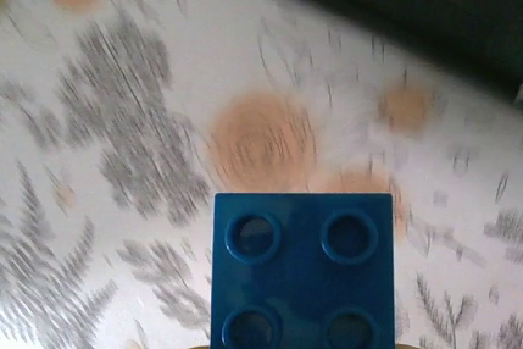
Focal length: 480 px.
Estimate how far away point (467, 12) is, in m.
0.109
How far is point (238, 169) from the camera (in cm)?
17.8
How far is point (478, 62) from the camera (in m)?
0.119
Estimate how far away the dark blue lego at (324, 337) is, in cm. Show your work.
Actual size ≈ 3.1 cm
Opposite edges: (211, 337), (394, 337)
Size in pixels = 394 - 211 = 183 px
Distance = focal length × actual size / size in pixels = 480 × 3.1 / 183 = 8.1 cm
